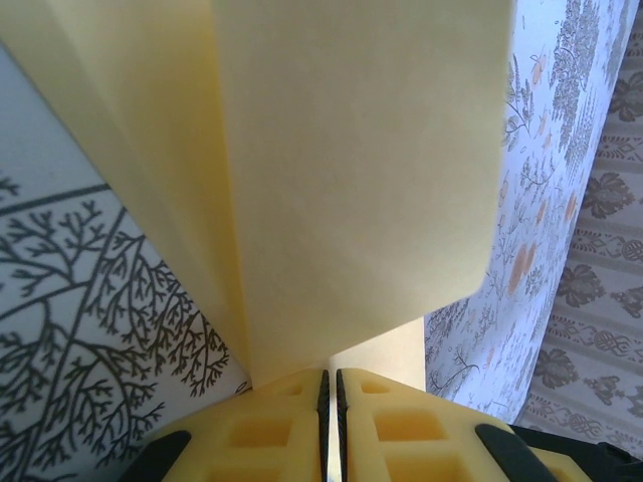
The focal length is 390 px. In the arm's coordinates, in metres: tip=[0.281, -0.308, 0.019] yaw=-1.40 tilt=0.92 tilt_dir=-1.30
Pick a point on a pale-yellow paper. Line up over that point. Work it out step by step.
Pale-yellow paper: pixel (352, 181)
Where the gripper would land: (311, 373)
Offset right in the image ≈ 0.007 m
Offset up in the image ≈ 0.048 m
Image right, in the arm's axes = (cos(yaw), sin(yaw)) = (cos(-1.40), sin(-1.40)) = (0.170, -0.985)
Image up, in the arm's axes = (-sin(yaw), cos(yaw)) = (0.985, 0.170)
Move = offset right × image right + offset up × image up = 0.007 × (0.170, -0.985) + 0.048 × (0.985, 0.170) = (0.048, 0.001) m
New position = tip + move = (0.281, -0.308) + (0.048, 0.001) = (0.329, -0.307) m
Distance to move = √(0.048² + 0.001²) = 0.048 m
Already lined up (within 0.02 m)? 0.048 ≥ 0.02, so no
